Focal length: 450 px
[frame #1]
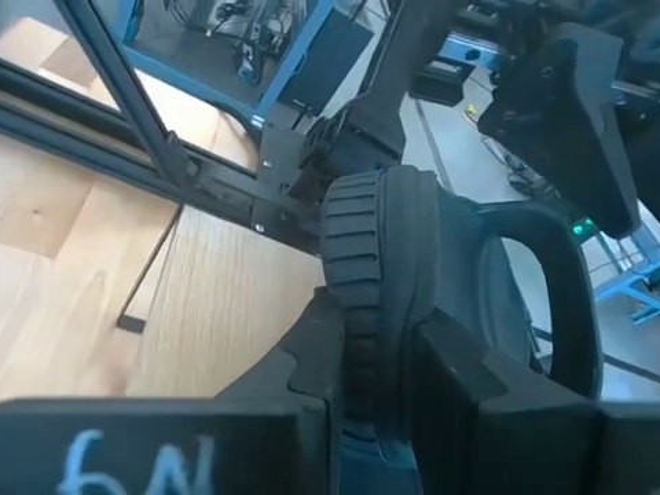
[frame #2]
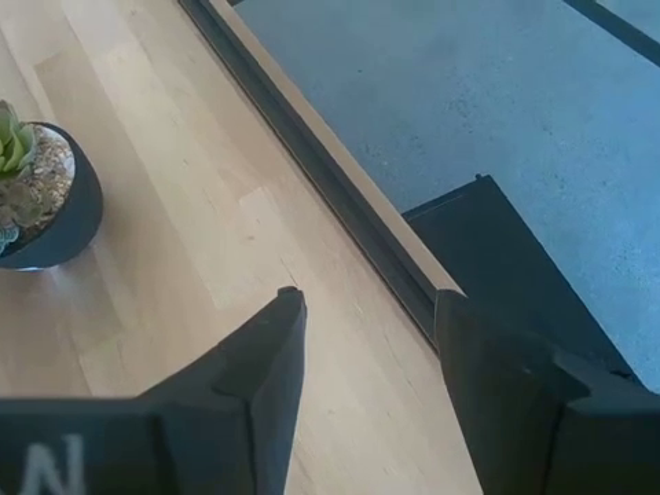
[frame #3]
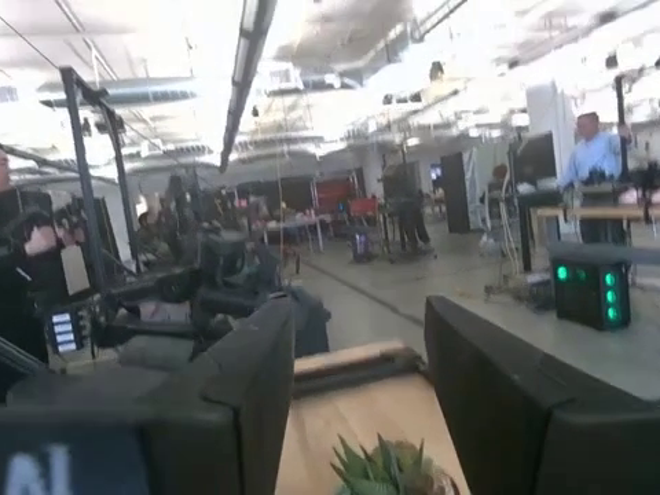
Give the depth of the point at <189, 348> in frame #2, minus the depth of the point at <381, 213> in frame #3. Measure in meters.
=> -5.354 m
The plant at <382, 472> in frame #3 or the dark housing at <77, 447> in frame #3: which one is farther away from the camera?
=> the plant
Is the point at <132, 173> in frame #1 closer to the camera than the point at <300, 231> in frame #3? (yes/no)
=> yes
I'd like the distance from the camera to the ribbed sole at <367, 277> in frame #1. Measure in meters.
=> about 0.098 m
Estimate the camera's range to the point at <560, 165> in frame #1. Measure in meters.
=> about 0.186 m
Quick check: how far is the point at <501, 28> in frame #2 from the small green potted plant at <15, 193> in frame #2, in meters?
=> about 1.657 m
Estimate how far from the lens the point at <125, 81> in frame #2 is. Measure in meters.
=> about 0.393 m
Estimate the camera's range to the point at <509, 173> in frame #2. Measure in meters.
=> about 1.298 m
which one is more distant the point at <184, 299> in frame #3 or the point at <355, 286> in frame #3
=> the point at <355, 286> in frame #3
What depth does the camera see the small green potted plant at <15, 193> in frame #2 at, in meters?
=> about 0.259 m
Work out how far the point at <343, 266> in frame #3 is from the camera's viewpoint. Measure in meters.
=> about 5.815 m
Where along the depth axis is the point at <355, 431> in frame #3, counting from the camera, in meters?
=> about 0.641 m
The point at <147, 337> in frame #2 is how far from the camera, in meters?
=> about 0.293 m
